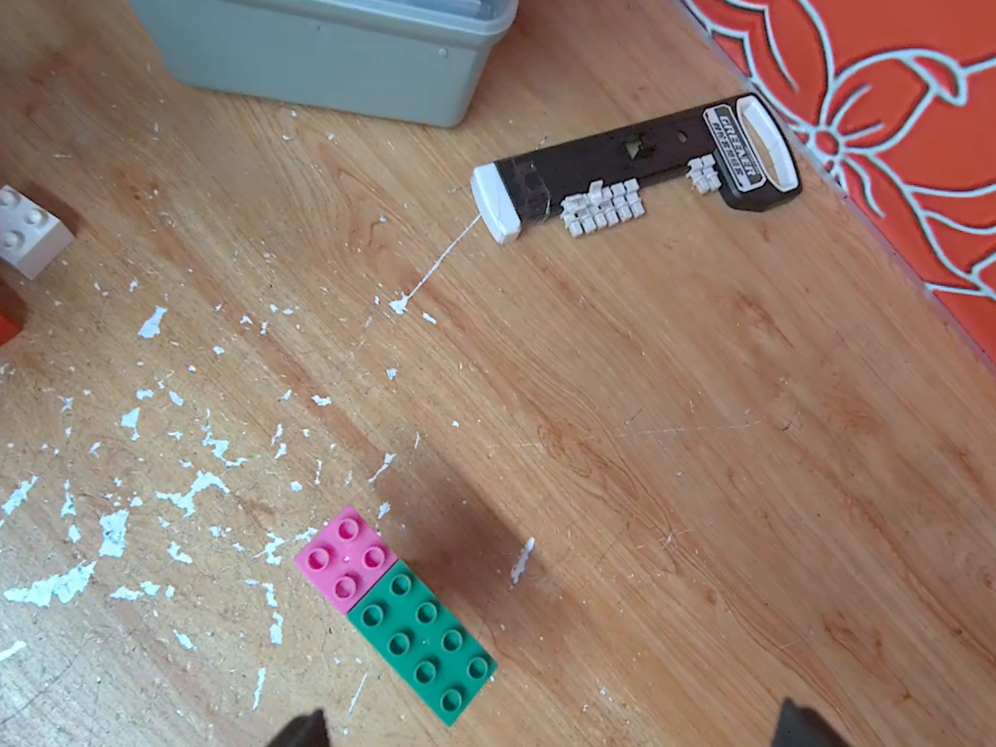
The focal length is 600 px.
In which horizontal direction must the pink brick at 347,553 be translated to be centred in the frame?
right
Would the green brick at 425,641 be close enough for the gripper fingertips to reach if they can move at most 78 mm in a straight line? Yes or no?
No.
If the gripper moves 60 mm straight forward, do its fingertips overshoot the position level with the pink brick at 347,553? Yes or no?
No.
